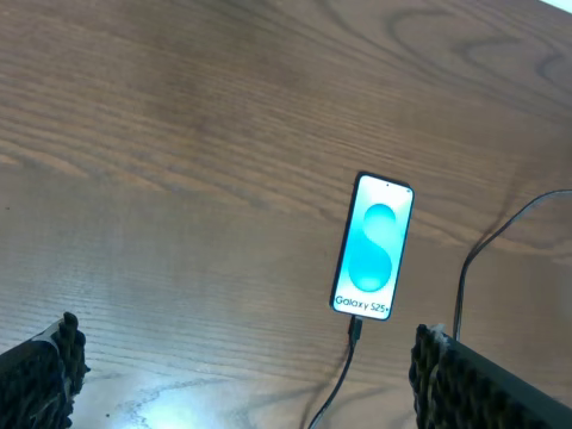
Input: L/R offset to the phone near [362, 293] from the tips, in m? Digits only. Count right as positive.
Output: +0.126
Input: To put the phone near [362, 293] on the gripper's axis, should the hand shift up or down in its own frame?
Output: down
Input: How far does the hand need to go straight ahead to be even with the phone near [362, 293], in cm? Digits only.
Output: 28.4
